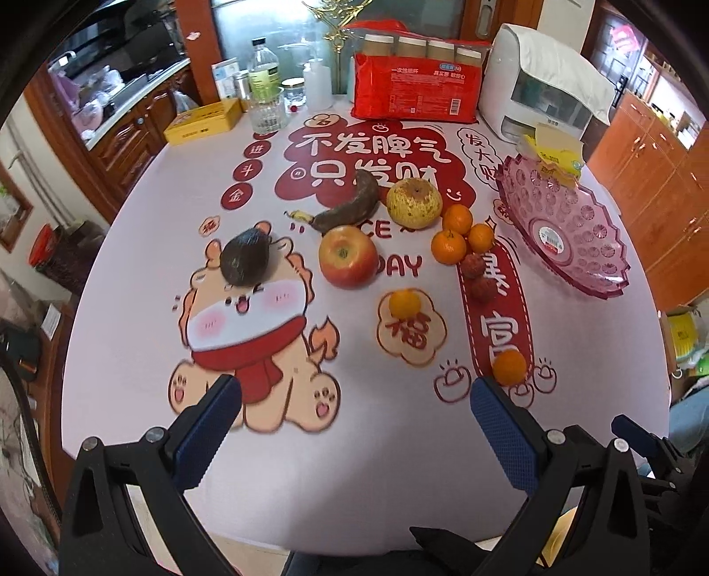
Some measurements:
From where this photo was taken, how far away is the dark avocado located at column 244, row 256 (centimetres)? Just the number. 28.4
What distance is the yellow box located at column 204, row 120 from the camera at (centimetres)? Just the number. 44.8
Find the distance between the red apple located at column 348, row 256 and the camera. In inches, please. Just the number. 11.0
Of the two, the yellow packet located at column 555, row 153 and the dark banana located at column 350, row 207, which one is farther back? yellow packet
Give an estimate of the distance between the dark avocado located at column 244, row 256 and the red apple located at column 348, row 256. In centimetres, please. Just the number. 11.6
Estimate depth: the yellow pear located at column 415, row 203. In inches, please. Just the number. 12.1
